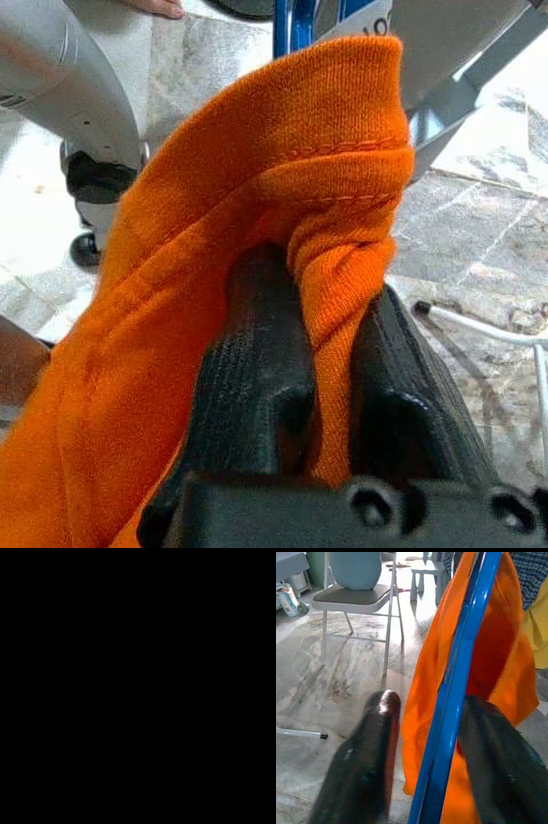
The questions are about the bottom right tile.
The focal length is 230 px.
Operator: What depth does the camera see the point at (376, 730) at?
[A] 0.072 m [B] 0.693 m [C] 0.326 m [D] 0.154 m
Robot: [A] 0.072 m
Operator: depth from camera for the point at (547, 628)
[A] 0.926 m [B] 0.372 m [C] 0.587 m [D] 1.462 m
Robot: [A] 0.926 m
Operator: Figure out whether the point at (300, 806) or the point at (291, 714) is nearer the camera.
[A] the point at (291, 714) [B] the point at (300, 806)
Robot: [B] the point at (300, 806)
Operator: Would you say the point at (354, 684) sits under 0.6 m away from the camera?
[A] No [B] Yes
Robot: [A] No
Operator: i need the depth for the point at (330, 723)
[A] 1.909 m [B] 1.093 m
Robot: [B] 1.093 m
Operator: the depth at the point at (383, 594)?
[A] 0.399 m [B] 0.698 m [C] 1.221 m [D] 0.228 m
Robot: [C] 1.221 m
